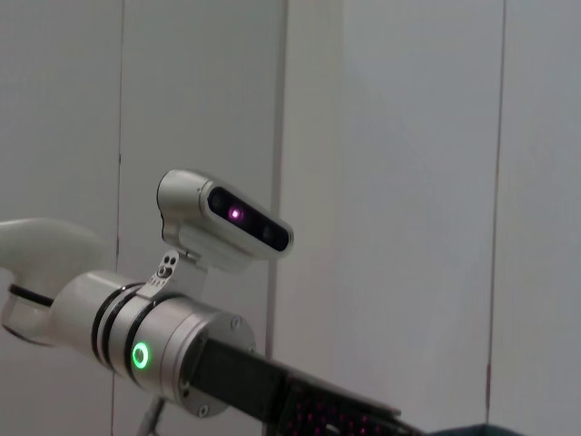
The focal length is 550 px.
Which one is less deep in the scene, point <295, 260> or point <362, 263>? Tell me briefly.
Point <362, 263> is closer.
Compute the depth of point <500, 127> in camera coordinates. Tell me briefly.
21.0 inches or so.
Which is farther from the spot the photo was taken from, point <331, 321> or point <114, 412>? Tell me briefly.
Probably point <114, 412>.
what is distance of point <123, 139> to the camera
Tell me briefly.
It's 42.3 inches away.
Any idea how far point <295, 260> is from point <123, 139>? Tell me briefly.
About 16.1 inches apart.
